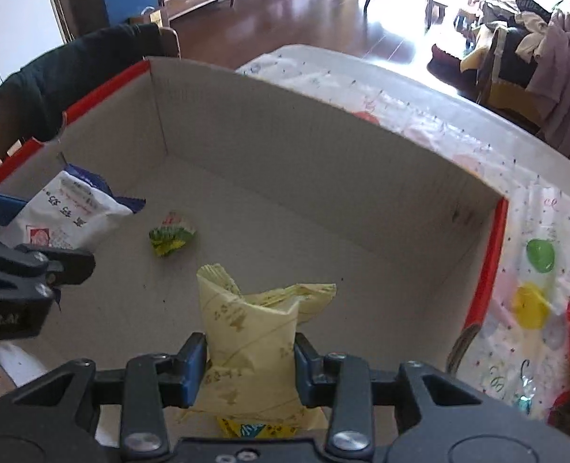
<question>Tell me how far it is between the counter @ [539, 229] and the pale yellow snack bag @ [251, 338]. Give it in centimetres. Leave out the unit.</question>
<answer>34</answer>
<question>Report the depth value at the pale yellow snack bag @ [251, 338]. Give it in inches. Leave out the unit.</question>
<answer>5</answer>
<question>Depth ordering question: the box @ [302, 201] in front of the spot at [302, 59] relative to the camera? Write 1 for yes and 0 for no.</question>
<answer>1</answer>
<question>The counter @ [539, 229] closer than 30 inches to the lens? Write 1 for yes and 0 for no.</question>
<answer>1</answer>
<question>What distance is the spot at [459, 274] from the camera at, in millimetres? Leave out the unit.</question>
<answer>190</answer>
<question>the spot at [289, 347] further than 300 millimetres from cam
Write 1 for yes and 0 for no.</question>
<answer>0</answer>
